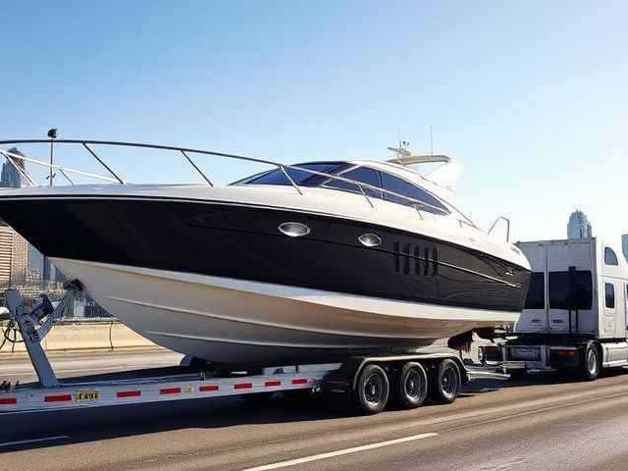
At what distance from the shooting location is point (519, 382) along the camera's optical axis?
14.2m

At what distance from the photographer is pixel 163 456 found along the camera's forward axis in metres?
6.63

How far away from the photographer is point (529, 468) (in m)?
6.39

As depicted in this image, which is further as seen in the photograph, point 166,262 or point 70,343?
point 70,343

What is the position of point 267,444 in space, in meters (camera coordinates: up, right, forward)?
(-2.20, -0.49, 7.28)

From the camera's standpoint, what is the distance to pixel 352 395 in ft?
29.9

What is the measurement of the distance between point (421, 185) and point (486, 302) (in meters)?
2.42

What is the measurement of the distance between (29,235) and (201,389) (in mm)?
2635

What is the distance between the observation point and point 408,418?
30.2 ft

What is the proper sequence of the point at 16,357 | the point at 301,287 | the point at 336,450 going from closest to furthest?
1. the point at 336,450
2. the point at 301,287
3. the point at 16,357

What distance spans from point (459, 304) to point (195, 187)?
17.0ft

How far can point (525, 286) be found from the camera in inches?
531

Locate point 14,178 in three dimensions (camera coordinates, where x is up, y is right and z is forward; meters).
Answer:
(0.66, -3.45, 7.84)

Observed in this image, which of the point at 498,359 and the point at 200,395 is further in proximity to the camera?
the point at 498,359

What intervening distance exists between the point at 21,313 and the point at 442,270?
19.6 ft

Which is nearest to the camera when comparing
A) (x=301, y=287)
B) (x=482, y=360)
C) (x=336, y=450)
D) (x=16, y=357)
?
(x=336, y=450)

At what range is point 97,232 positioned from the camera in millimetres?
7474

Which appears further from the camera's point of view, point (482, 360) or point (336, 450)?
point (482, 360)

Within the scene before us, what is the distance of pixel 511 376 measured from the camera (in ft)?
50.5

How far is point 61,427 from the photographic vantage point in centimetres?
833

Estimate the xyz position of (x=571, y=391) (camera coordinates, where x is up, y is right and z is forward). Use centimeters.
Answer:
(-274, 454, 1243)

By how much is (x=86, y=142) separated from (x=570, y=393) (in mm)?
8941

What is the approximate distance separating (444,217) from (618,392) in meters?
4.51
